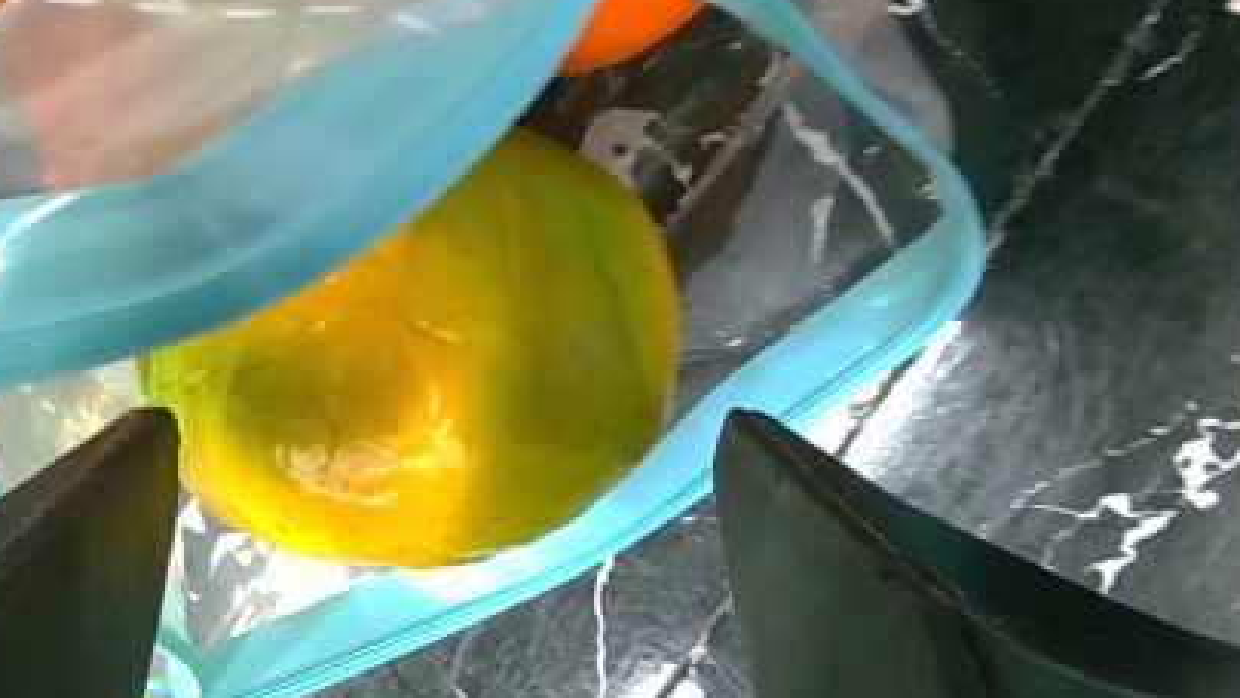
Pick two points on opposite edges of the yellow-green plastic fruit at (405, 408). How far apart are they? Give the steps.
True span: about 7.4 cm
Opposite edges: (226, 520), (664, 249)
Apparent span = sqrt((664 - 226)^2 + (520 - 249)^2) = 515 px
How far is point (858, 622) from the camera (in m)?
0.098
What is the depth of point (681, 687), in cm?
22.8
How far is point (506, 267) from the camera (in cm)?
15.6
